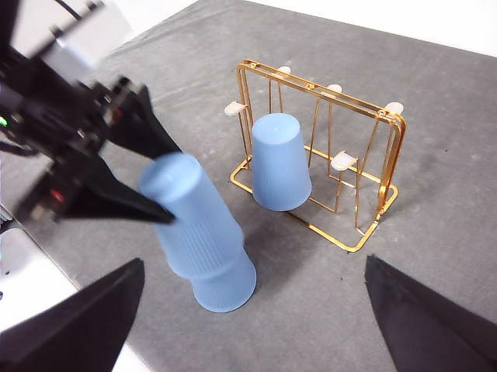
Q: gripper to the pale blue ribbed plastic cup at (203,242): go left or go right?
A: Left, as far as I can tell.
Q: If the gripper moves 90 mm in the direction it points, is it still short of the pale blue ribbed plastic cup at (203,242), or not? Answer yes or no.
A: yes
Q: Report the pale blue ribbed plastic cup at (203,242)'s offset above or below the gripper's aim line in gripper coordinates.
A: Move the gripper 96 mm down.
